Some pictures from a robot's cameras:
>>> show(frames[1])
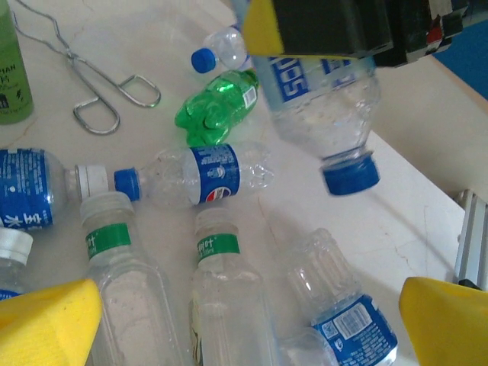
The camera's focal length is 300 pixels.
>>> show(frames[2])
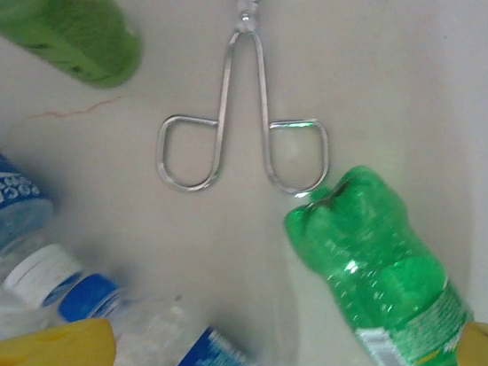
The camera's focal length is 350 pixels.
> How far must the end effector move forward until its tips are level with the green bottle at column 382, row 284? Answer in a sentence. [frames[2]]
The forward offset of the green bottle at column 382, row 284 from the gripper's fingertips along the gripper's axis is 6.4 centimeters.
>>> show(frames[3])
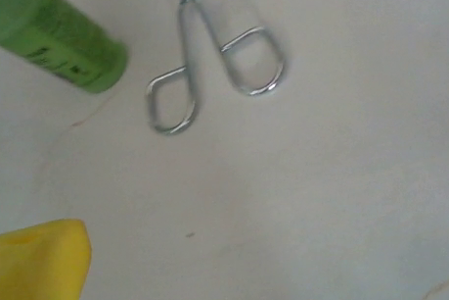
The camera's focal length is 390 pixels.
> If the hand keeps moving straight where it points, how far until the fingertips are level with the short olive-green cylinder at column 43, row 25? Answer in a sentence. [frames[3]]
The remaining forward travel before the fingers are even with the short olive-green cylinder at column 43, row 25 is 16.4 centimeters.
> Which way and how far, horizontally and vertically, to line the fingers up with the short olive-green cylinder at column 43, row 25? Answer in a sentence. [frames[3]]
To center the short olive-green cylinder at column 43, row 25 on the tool axis, the gripper moves 14.6 centimeters left and 0.8 centimeters up.
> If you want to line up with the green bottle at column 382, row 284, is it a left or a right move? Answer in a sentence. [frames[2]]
Measured against the claw, the green bottle at column 382, row 284 lies right.
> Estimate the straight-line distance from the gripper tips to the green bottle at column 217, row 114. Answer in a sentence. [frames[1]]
The Euclidean distance from the gripper fingertips to the green bottle at column 217, row 114 is 25.3 centimeters.
